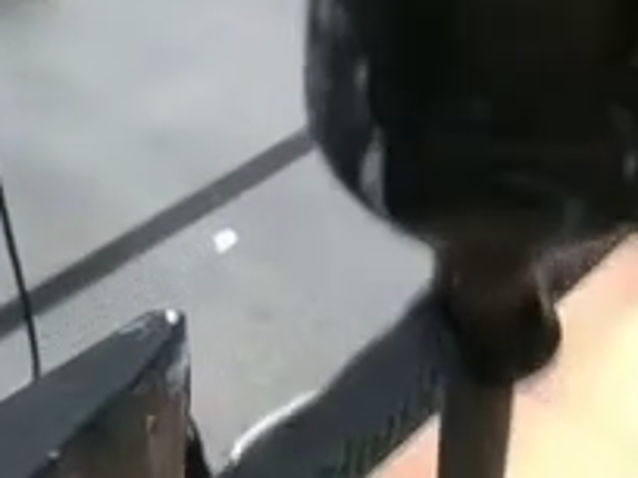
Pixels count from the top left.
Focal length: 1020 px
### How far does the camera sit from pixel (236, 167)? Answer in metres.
About 2.00 metres.

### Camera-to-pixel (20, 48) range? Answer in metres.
About 2.41 metres.

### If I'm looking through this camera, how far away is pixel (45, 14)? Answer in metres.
About 2.55 metres.

